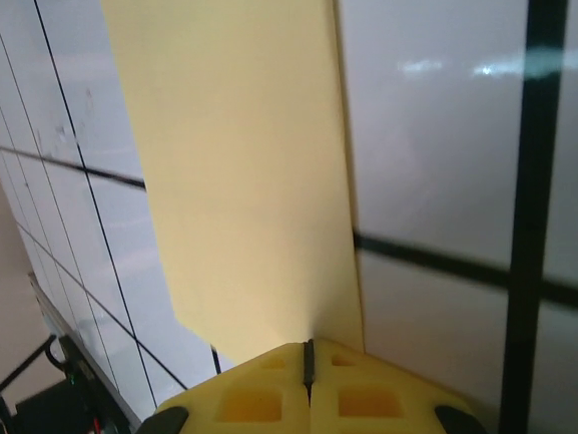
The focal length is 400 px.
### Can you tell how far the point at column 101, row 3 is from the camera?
12.5 cm

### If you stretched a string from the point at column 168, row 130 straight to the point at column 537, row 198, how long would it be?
9.8 cm

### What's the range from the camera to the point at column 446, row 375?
6.8 cm

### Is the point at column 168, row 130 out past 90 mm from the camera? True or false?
True

